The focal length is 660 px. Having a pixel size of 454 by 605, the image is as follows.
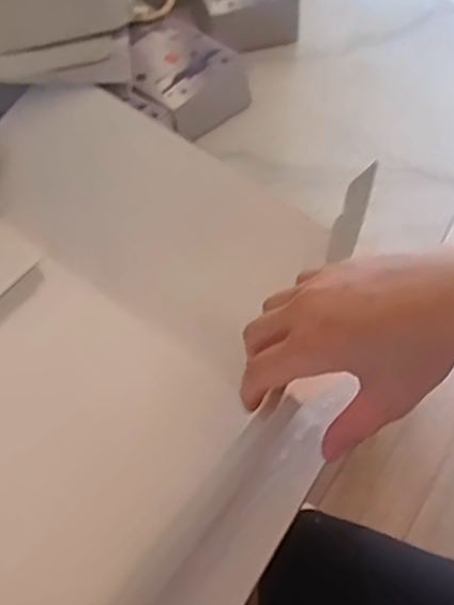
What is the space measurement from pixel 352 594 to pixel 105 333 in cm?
35.0

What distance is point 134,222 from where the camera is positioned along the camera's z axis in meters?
0.471

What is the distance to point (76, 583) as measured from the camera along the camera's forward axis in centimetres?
37.8

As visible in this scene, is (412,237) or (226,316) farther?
(412,237)

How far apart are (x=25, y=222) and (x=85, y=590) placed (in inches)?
10.05

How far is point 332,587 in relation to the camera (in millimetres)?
608

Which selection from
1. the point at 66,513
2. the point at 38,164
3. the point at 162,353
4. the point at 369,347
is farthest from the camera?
the point at 38,164

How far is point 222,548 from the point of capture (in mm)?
391

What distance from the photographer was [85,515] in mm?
396

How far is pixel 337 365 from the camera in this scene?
33.3 centimetres

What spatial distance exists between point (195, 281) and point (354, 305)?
0.153 metres

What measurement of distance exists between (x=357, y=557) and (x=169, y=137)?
422mm

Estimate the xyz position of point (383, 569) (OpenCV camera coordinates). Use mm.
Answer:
(146, 247, 620)

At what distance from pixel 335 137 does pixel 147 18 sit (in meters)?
0.194

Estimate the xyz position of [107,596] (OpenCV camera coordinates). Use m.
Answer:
(-0.067, 0.166, 0.377)

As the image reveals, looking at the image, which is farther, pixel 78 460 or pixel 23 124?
pixel 23 124

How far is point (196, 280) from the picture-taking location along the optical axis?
1.473 ft

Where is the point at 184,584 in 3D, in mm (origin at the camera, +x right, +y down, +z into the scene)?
(-24, 162, 383)

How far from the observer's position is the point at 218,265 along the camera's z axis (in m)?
0.447

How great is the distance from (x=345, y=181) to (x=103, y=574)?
0.332 m

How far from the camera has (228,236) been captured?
452mm

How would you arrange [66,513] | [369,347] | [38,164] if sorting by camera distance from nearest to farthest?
[369,347]
[66,513]
[38,164]
